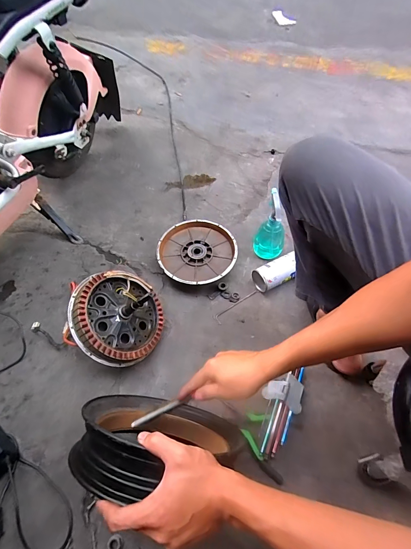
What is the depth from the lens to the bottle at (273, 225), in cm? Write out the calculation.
Edges: (277, 189), (255, 255)
True span across the line of sight ≈ 19.4 cm
Span in pixels = √((277 − 255)² + (255 − 189)²) = 70 px
Focal length ≈ 290 px
Distance from the camera = focal length × true span ÷ span in pixels = 290 × 19.4 ÷ 70 = 80.4 cm
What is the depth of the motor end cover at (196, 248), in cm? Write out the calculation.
Edges: (156, 252), (237, 252)
True span across the line of sight ≈ 23.7 cm
Span in pixels = 237 − 156 = 81 px
Distance from the camera = focal length × true span ÷ span in pixels = 290 × 23.7 ÷ 81 = 84.9 cm
